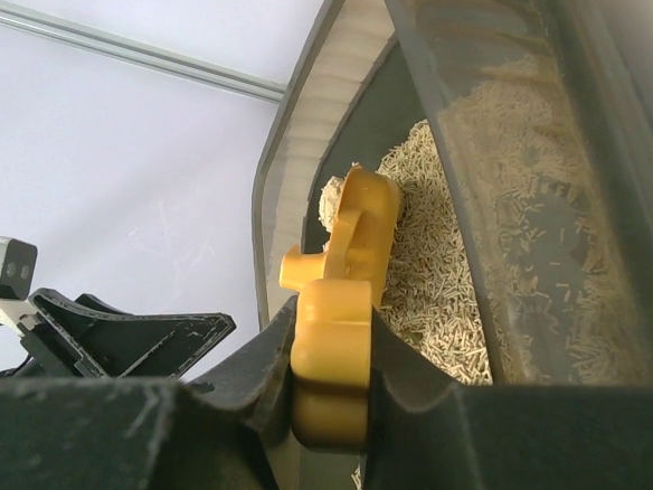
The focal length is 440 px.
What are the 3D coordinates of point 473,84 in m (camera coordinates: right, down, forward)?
(0.048, -0.052, 0.141)

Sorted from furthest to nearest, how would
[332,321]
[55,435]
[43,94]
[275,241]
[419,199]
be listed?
[43,94]
[275,241]
[419,199]
[332,321]
[55,435]

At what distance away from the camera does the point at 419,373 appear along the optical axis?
0.272ft

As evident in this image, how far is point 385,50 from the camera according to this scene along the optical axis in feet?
0.800

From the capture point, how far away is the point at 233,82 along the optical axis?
858 millimetres

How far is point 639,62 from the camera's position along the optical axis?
6.92 inches

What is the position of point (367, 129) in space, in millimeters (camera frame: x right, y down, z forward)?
(30, -83, 315)

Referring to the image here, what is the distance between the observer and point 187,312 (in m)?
0.772

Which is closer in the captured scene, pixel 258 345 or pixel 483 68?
pixel 258 345

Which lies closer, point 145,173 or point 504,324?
point 504,324

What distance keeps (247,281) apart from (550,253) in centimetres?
73.5

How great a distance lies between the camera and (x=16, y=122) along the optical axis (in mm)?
728

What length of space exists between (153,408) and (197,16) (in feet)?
2.630

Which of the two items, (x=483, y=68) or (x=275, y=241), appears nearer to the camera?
(x=483, y=68)

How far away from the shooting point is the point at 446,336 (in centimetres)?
22.9

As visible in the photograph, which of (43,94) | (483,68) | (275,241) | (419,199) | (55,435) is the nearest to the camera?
(55,435)

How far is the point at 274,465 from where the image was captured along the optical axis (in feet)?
0.259

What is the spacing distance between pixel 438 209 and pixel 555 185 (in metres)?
0.143

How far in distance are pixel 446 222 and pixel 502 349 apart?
0.159 m

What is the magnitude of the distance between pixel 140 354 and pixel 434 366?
248 millimetres

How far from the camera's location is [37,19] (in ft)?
2.454

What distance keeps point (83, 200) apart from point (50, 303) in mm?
535

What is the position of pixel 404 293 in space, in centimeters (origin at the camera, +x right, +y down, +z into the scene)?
(4.9, 3.1, 27.5)
